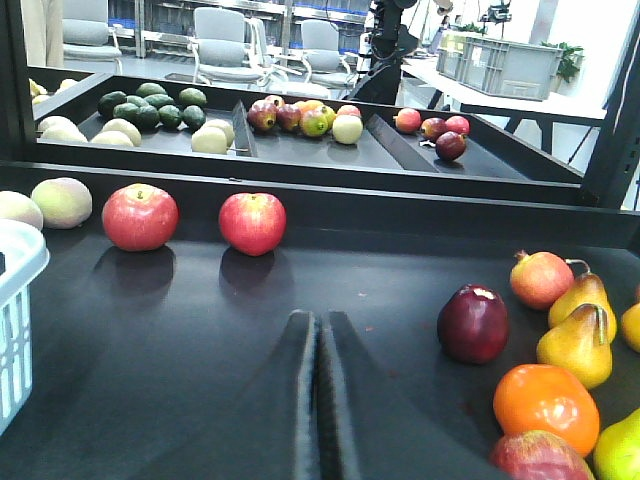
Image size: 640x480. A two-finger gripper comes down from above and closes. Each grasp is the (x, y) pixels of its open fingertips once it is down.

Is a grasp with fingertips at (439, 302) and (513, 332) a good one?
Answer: Yes

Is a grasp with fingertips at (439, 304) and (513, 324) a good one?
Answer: Yes

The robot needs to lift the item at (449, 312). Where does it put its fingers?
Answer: [[435, 305], [517, 332]]

